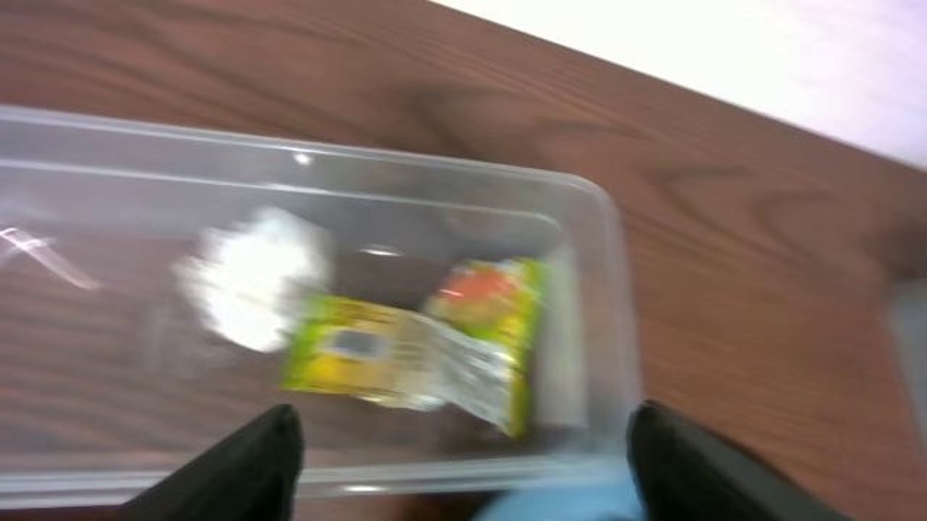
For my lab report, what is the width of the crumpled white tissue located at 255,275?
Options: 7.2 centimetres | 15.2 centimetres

7.2 centimetres

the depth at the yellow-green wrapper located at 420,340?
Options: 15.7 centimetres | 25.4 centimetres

25.4 centimetres

